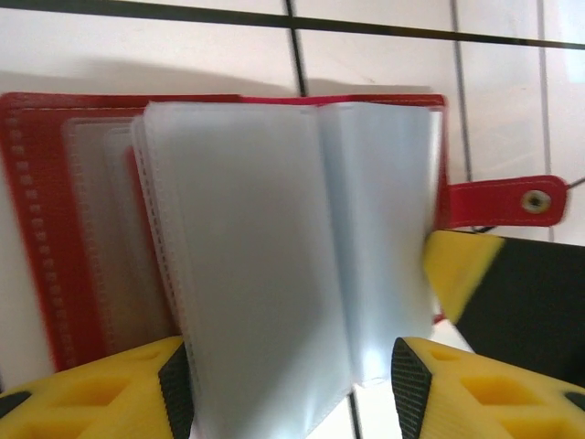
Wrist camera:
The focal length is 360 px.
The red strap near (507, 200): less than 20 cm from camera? yes
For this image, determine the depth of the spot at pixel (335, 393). 12 cm
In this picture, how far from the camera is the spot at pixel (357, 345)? 13 cm
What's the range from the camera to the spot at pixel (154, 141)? 8 cm
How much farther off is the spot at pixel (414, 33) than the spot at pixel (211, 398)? 6 cm
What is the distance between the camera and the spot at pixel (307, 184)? 11 cm
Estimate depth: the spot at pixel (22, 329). 8 cm
